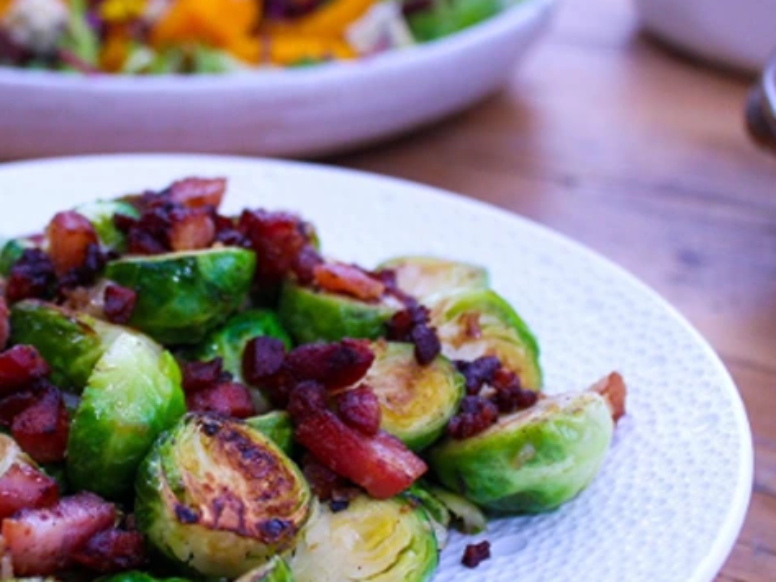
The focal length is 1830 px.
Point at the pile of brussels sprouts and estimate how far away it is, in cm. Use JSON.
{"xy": [135, 448], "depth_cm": 38.2}
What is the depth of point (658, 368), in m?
0.41
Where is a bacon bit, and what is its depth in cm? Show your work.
Location: (351, 446)
Edges: (290, 404), (408, 486)
Apparent span = sqrt((408 - 290)^2 + (486 - 404)^2) = 144 px
Actual span ≈ 3.0 cm
Depth = focal length * actual span / apparent span = 1830 * 3.0 / 144 = 38.1 cm
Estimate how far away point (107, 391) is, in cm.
38.1
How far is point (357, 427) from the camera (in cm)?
38.4
